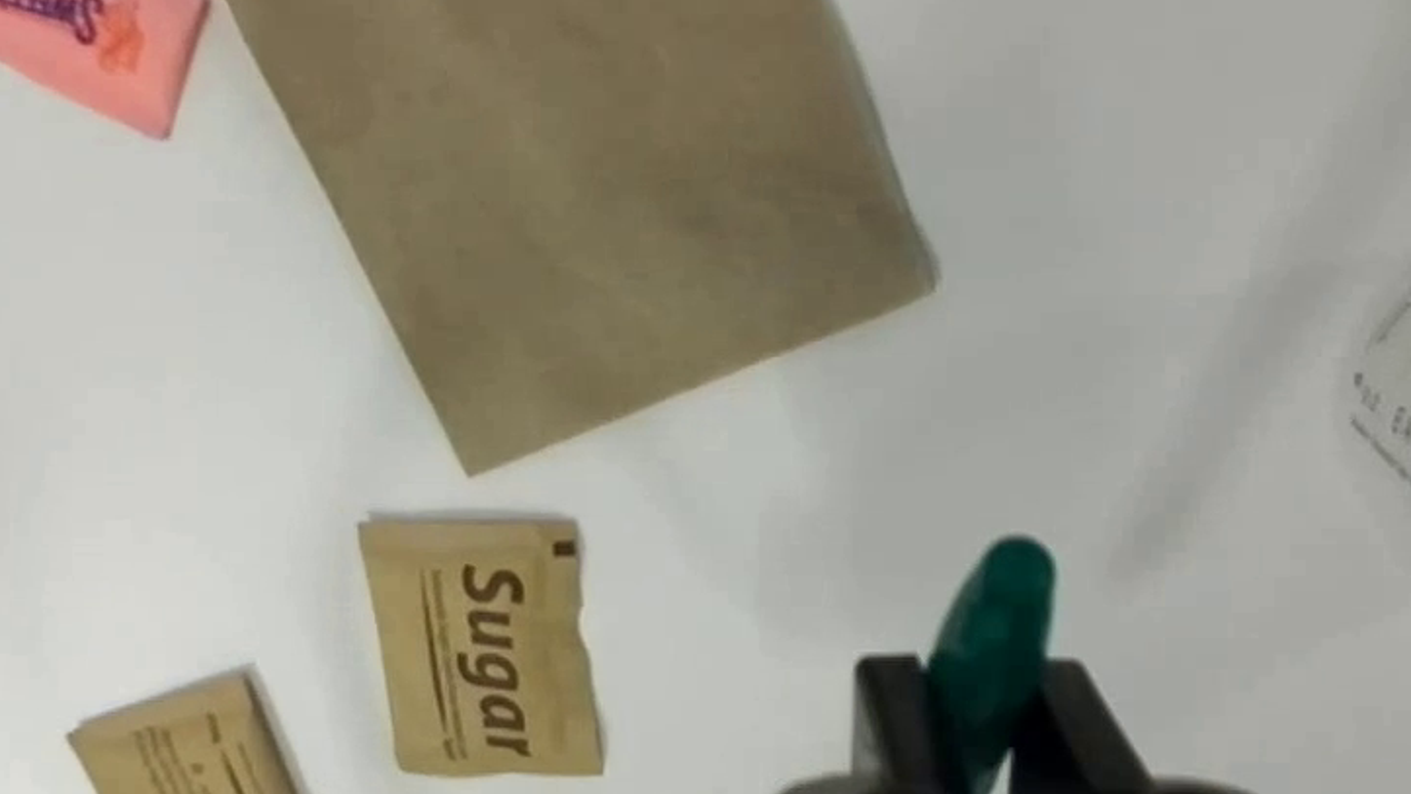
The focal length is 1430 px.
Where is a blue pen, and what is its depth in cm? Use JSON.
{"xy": [1004, 597], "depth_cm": 16.0}
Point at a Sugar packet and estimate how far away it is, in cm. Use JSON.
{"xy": [483, 644], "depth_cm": 31.8}
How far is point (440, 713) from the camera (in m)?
0.33
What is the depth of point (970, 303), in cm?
29.0
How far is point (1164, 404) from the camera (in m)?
0.29
